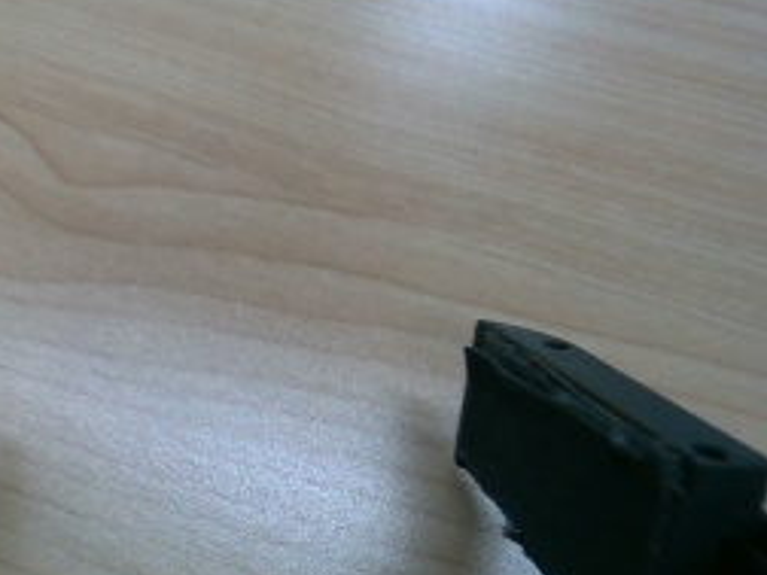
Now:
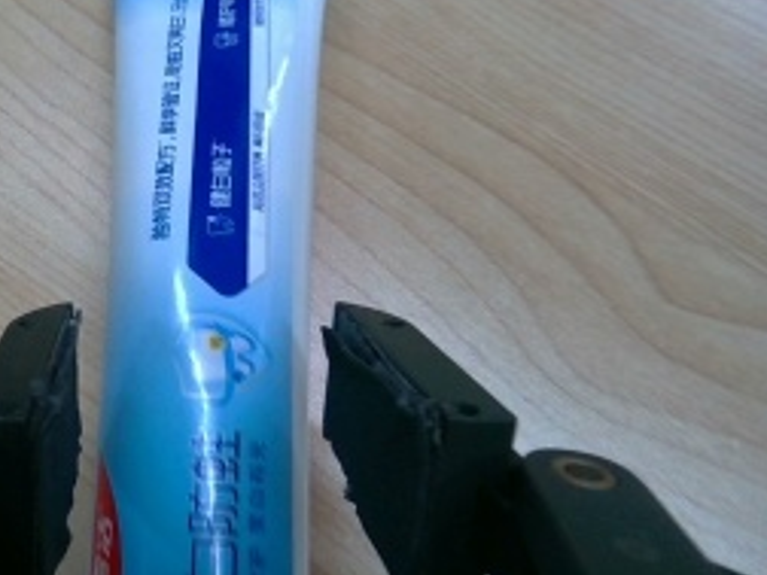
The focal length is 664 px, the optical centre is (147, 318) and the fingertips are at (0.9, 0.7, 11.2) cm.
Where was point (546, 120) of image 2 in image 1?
out of view
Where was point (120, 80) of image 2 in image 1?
out of view
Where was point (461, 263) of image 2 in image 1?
out of view
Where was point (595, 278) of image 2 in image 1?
[2, 181]
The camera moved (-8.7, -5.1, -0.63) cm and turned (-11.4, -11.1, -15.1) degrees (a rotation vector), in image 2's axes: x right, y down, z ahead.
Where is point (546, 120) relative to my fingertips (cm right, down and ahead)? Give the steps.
Match in image 1: out of view, so can't triangulate
Depth by eye ≈ 15.2 cm
Right of the camera = (x - centre x) × depth / focal length = (546 - 147) × 15.2 / 664 = 9.1 cm
Down from the camera = (y - centre y) × depth / focal length = (120 - 318) × 15.2 / 664 = -4.5 cm
Offset = (right, down, depth) - fingertips = (9.1, -4.5, 15.2) - (0.9, 0.7, 11.2) = (8.2, -5.2, 4.0) cm
Between the fingers? no
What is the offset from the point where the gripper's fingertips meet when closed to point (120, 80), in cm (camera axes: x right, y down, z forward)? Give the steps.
Match in image 1: out of view, so can't triangulate
Depth by eye ≈ 15.0 cm
Right of the camera = (x - centre x) × depth / focal length = (120 - 147) × 15.0 / 664 = -0.6 cm
Down from the camera = (y - centre y) × depth / focal length = (80 - 318) × 15.0 / 664 = -5.4 cm
Offset = (right, down, depth) - fingertips = (-0.6, -5.4, 15.0) - (0.9, 0.7, 11.2) = (-1.5, -6.1, 3.8) cm
Between the fingers? no
